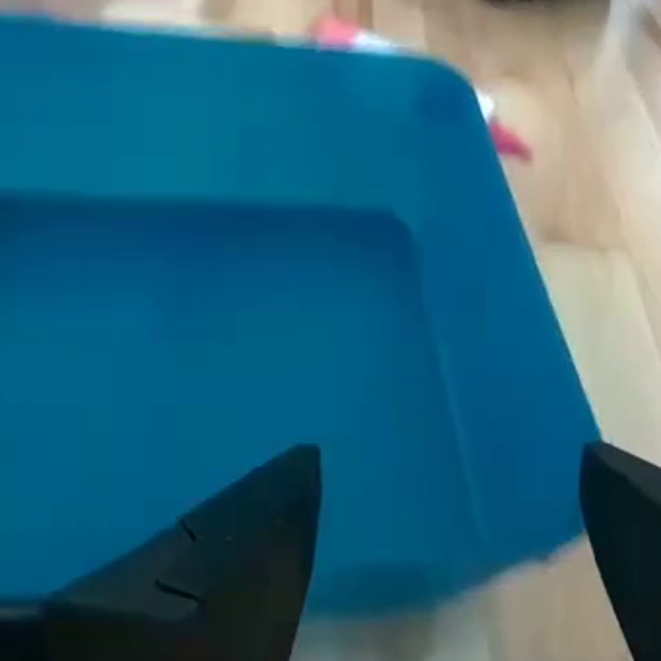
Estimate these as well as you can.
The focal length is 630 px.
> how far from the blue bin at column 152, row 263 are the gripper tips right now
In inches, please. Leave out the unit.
6.8
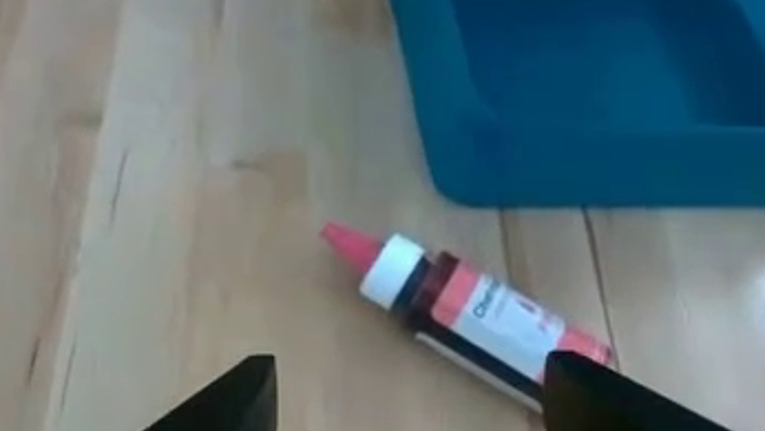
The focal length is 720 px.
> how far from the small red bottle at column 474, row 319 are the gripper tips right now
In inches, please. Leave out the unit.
6.1
